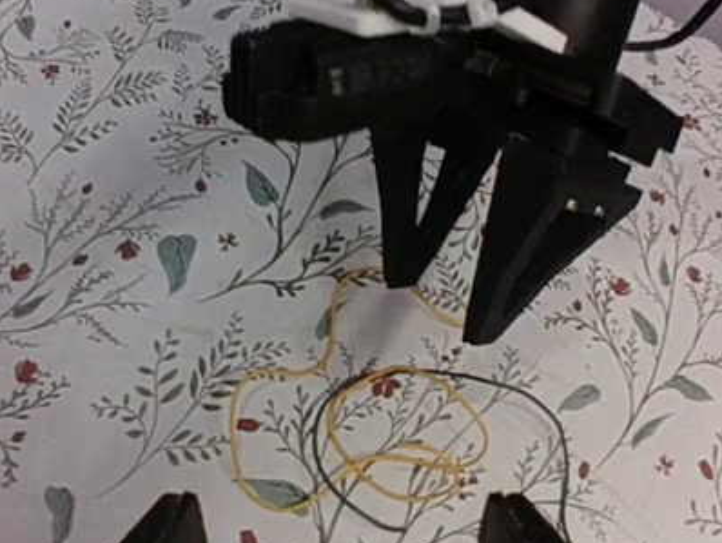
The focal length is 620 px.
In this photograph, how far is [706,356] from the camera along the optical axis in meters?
0.301

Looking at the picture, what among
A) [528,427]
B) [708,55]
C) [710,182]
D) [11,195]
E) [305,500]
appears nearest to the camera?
[305,500]

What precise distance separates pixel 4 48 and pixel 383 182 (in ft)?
0.988

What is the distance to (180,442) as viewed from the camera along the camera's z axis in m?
0.244

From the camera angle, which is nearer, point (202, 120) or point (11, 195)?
point (11, 195)

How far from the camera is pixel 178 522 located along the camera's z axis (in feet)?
0.284

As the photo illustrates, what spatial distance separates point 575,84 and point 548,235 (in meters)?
0.060

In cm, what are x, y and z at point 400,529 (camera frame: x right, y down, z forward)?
(1.6, 10.5, 23.8)

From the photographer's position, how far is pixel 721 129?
0.408 metres

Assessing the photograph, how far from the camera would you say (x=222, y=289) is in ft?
0.933

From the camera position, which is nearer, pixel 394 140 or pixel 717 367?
pixel 394 140

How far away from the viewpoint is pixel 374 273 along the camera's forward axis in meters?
0.300

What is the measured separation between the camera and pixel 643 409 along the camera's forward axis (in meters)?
0.280

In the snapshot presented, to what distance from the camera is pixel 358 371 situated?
0.273 metres

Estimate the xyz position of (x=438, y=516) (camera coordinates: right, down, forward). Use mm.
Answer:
(32, 102, 242)

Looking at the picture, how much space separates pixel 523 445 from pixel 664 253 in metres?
0.154

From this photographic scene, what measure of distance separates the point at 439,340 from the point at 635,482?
0.116m

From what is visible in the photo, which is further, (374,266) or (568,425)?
(374,266)

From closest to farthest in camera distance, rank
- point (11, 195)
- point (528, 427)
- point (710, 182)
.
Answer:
1. point (528, 427)
2. point (11, 195)
3. point (710, 182)

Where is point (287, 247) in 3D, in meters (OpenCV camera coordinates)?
(-0.036, -0.011, 0.301)

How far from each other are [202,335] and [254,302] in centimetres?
2.9

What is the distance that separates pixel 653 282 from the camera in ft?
1.056

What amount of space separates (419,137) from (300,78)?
93 mm
